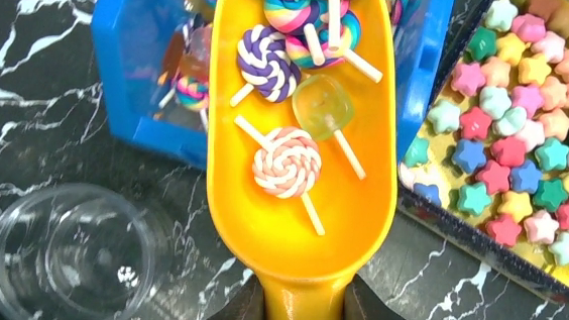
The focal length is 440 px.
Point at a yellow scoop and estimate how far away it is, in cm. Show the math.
Position in the image: (306, 265)
Edge pixels: (214, 221), (390, 221)
Apparent size = 390 - 214 = 176 px
Actual size ~ 5.3 cm
Depth = focal length * actual size / apparent size = 440 * 5.3 / 176 = 13.2 cm
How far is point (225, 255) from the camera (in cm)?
29.7
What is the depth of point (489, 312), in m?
0.315
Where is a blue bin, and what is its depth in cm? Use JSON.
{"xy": [139, 14], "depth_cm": 20.5}
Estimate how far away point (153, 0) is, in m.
0.218
